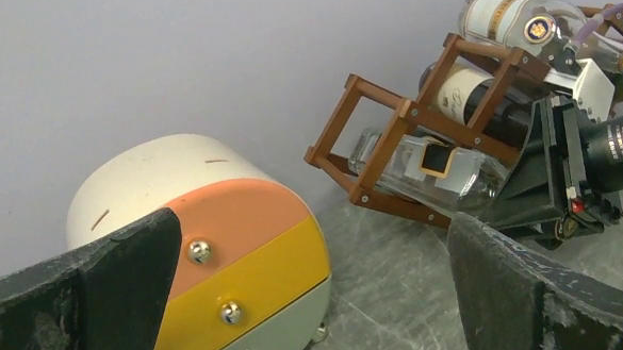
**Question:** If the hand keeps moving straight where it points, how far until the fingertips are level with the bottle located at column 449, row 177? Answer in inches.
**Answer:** 8.1 in.

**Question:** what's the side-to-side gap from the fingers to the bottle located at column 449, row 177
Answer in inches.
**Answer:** 4.9 in right.

